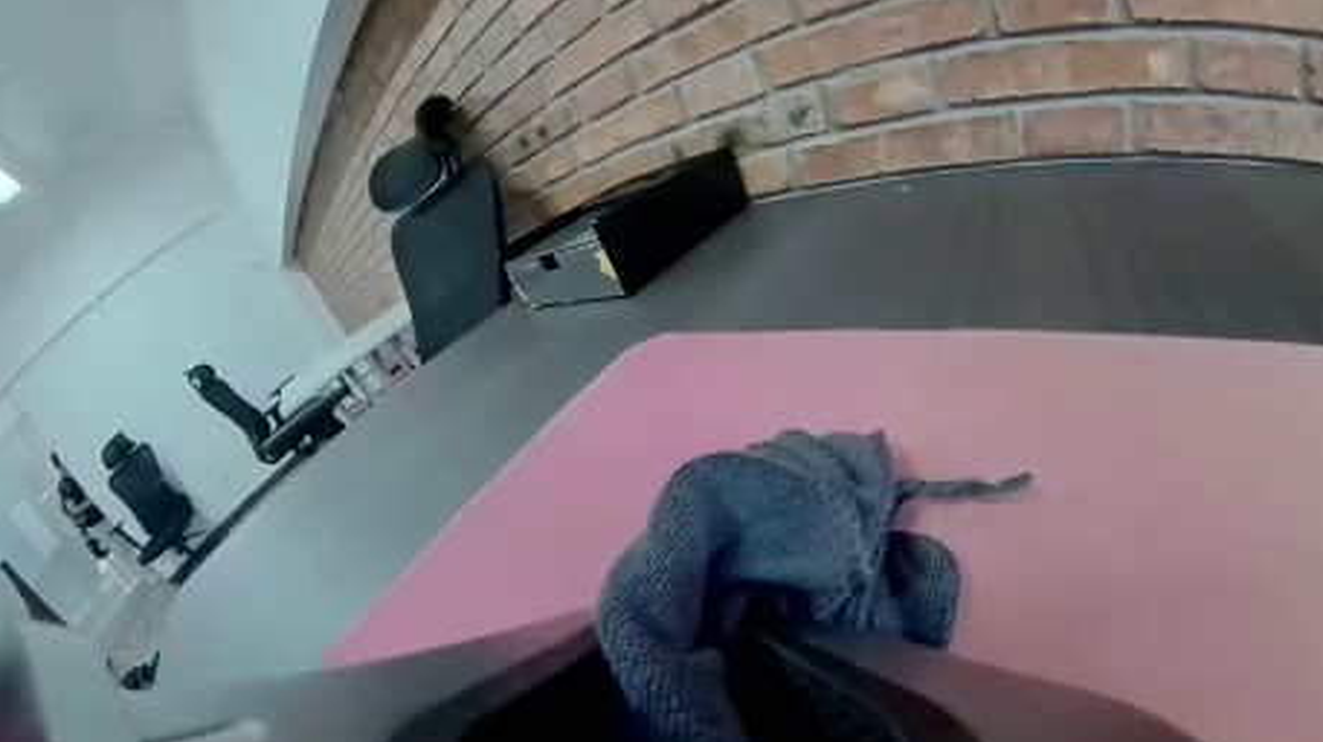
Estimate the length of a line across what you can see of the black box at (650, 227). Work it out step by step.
Actual span ≈ 30.6 cm
Edge pixels: (517, 294), (741, 182)
Span in the image = √((741 − 517)² + (294 − 182)²) = 250 px
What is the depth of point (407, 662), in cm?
6.4
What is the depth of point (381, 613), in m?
0.176
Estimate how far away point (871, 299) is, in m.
0.240
